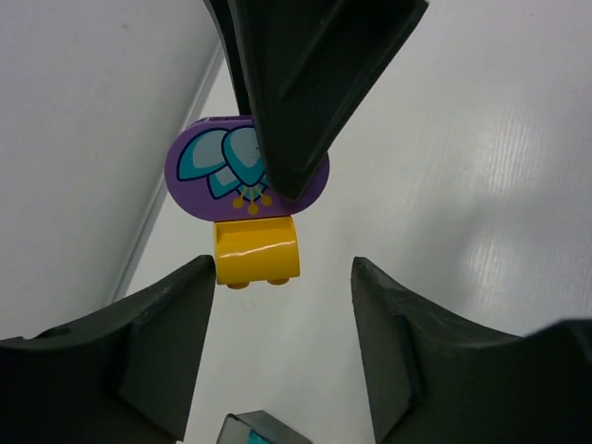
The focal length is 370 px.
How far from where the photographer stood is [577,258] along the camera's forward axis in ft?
1.120

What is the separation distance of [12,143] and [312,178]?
0.504 metres

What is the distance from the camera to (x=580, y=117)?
37.7 centimetres

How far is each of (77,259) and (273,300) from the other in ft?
1.078

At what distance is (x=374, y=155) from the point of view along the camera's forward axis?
1.530 feet

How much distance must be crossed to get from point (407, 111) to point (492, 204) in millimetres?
158

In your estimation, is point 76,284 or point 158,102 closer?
point 76,284

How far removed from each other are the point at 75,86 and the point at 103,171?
0.413ft

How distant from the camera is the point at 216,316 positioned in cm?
49.8

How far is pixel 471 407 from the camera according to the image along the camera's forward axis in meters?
0.053

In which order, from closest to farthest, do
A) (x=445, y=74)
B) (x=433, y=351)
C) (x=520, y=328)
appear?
(x=433, y=351), (x=520, y=328), (x=445, y=74)

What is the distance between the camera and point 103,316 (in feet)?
0.289

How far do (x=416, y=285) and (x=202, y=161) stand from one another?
31.9 centimetres

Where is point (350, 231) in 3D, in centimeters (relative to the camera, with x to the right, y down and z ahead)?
(6.6, 1.2, 44.9)

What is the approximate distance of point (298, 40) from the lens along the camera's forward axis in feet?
0.406

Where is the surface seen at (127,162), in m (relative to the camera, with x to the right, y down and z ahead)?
(-0.274, -0.096, 0.605)

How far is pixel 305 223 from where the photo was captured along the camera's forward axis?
480mm

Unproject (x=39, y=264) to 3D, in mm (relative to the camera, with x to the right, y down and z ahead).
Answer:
(-368, 60, 530)

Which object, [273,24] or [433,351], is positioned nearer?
[433,351]

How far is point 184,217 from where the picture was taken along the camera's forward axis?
1.896ft

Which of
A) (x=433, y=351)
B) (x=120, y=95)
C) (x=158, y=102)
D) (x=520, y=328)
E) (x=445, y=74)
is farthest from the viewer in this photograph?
(x=158, y=102)

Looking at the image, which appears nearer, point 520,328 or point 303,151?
point 303,151

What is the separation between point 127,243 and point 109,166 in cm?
13.2
